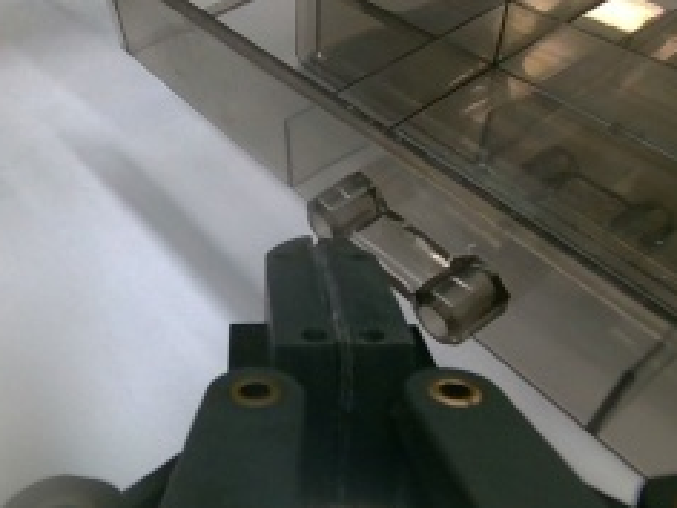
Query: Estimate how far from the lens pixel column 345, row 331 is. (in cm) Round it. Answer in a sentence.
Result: Pixel column 345, row 331 lies at roughly 8 centimeters from the camera.
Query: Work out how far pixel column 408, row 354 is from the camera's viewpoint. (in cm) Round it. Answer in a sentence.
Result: In this image, the depth of pixel column 408, row 354 is roughly 8 centimeters.
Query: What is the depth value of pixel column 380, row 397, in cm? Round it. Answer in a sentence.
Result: Pixel column 380, row 397 is at a depth of 8 centimeters.
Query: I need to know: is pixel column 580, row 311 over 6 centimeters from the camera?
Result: yes
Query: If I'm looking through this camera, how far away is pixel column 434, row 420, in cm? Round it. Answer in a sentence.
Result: The camera is separated from pixel column 434, row 420 by 7 centimeters.
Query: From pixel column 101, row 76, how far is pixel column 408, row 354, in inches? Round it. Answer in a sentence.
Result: Pixel column 101, row 76 and pixel column 408, row 354 sit about 7 inches from each other.
